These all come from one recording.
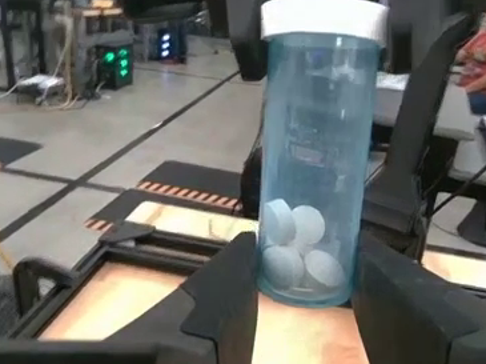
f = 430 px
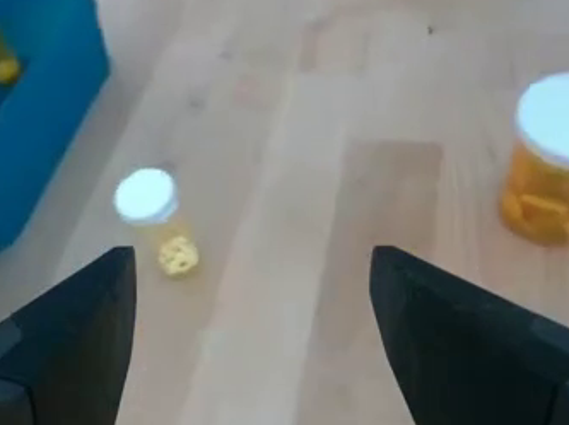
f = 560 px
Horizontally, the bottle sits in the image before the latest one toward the right.
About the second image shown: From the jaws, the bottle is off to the left as seen in the photo.
